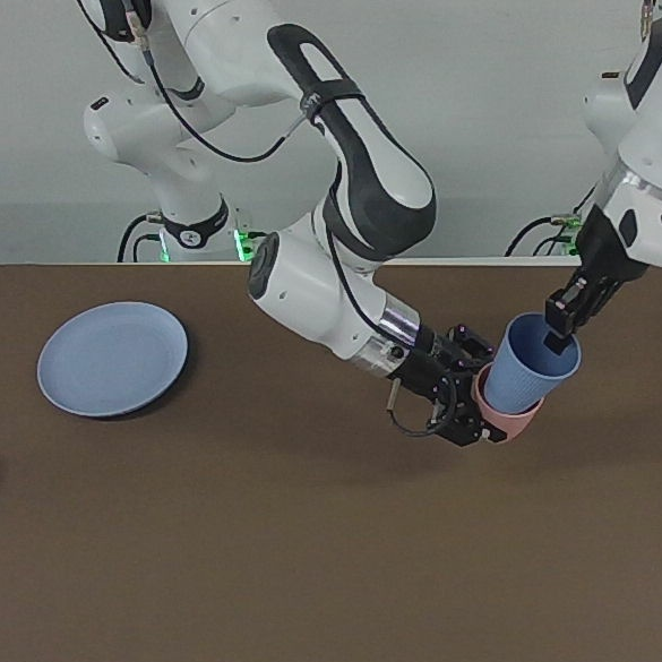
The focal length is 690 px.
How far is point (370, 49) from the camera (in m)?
1.556
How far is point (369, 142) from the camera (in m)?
0.681
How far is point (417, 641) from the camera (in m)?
0.862
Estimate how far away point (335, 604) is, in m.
0.885
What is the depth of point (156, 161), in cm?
112.7
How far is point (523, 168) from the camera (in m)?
1.843
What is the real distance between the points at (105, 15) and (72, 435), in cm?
56.4
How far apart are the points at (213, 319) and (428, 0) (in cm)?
86.5
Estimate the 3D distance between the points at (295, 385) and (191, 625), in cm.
38.6
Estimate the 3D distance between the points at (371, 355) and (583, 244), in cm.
24.2
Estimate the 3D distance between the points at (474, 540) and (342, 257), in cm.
43.7
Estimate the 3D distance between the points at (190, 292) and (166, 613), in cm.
56.3
